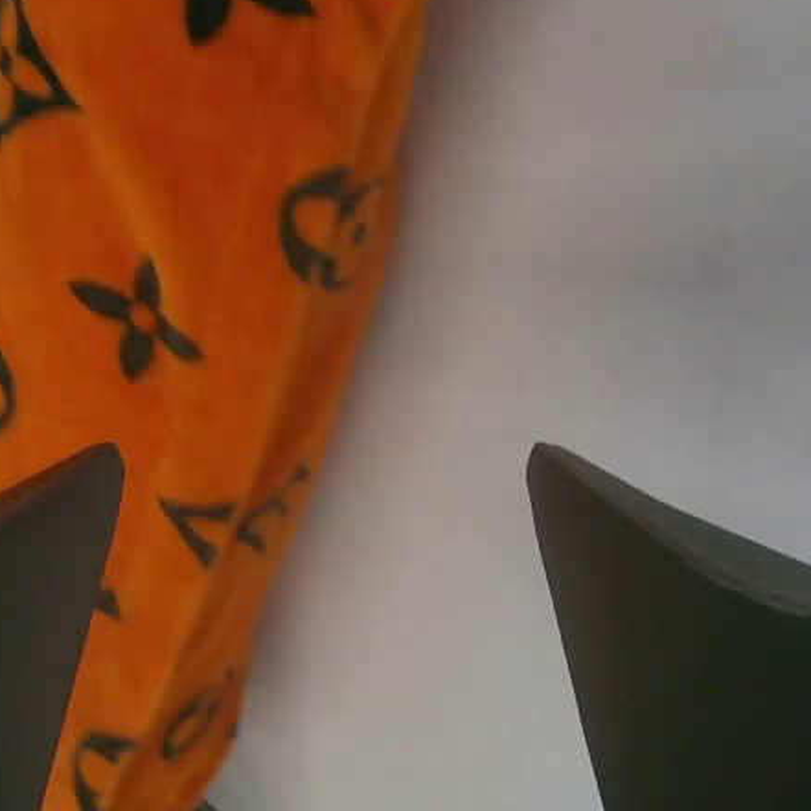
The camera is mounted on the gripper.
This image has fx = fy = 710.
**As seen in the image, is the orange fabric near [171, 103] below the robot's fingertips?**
No.

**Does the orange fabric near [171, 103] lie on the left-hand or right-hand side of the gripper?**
Left, that's it.

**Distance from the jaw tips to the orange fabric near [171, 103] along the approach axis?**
The orange fabric near [171, 103]: 0.170 metres.

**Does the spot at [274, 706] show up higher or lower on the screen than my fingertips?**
The spot at [274, 706] is lower in the picture.

